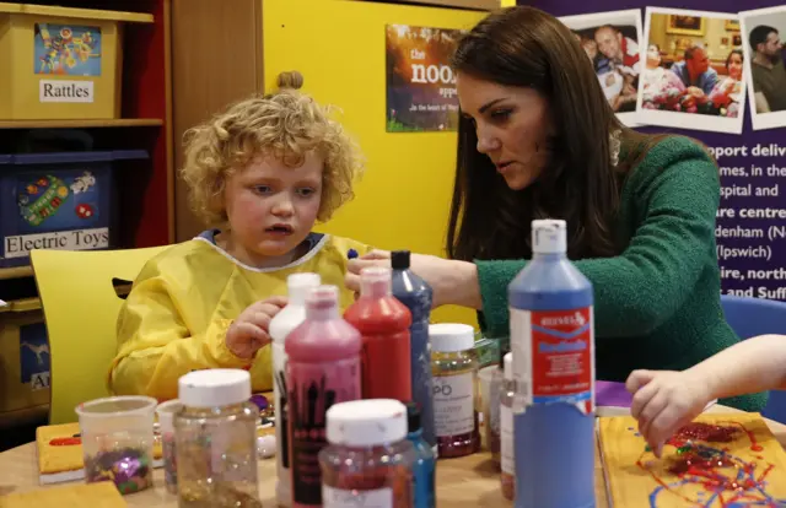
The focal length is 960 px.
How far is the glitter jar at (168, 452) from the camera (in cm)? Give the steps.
Edges: (170, 400), (167, 491)
True span ≈ 10.8 cm
Apparent span = sqrt((170 - 167)^2 + (491 - 400)^2) = 91 px
Distance = focal length * true span / apparent span = 960 * 10.8 / 91 = 113.9 cm
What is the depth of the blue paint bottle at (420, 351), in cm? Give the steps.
Edges: (399, 251), (435, 443)
True span ≈ 21.1 cm
Apparent span = sqrt((435 - 399)^2 + (443 - 251)^2) = 195 px
Distance = focal length * true span / apparent span = 960 * 21.1 / 195 = 103.9 cm
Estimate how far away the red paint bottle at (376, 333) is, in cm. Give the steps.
Edges: (378, 267), (377, 398)
True span ≈ 12.9 cm
Apparent span = sqrt((378 - 377)^2 + (398 - 267)^2) = 131 px
Distance = focal length * true span / apparent span = 960 * 12.9 / 131 = 94.5 cm
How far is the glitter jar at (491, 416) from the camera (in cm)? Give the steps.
Edges: (499, 361), (499, 471)
True span ≈ 13.6 cm
Apparent span = 471 - 361 = 110 px
Distance = focal length * true span / apparent span = 960 * 13.6 / 110 = 118.7 cm
